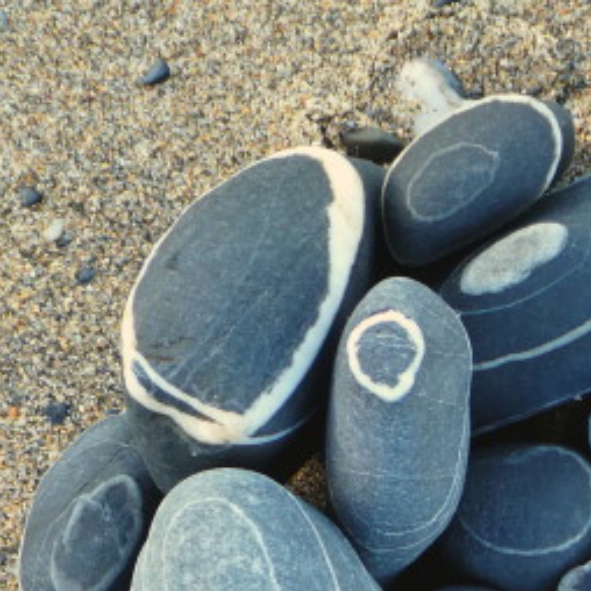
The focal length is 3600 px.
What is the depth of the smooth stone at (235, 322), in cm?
90.6
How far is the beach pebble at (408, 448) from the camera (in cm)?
90.5
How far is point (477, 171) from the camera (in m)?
0.923
